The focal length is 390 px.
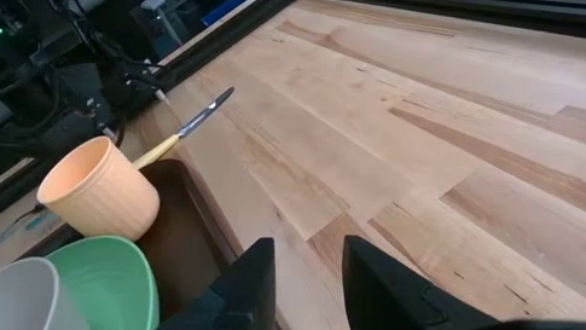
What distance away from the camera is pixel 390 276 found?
0.256 ft

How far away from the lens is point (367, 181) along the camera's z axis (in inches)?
12.49

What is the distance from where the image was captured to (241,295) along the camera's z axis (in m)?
0.07

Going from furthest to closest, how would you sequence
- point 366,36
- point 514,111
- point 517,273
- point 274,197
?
1. point 366,36
2. point 274,197
3. point 514,111
4. point 517,273

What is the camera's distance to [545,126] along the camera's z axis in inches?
11.14

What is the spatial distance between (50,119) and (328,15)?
1.334ft

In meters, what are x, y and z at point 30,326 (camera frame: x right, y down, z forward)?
(-0.229, 0.141, 0.319)

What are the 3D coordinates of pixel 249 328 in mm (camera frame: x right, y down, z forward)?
(-7, 25, 59)

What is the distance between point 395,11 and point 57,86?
0.42m

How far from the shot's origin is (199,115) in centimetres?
53.8

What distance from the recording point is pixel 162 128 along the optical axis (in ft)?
1.87

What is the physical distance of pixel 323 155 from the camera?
0.36m

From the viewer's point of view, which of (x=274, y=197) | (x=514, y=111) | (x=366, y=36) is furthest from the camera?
(x=366, y=36)

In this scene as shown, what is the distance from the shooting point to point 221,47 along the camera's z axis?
69.4cm

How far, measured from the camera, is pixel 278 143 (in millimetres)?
412

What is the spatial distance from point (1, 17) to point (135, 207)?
0.27 meters

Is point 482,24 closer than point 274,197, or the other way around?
point 274,197

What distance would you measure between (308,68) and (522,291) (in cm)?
36.2

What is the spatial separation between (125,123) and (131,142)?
0.08 meters

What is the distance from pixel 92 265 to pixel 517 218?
35.2 cm

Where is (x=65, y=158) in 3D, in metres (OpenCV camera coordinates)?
(-0.231, -0.006, 0.384)

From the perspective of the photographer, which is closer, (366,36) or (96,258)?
(96,258)

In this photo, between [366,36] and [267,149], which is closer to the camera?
[267,149]
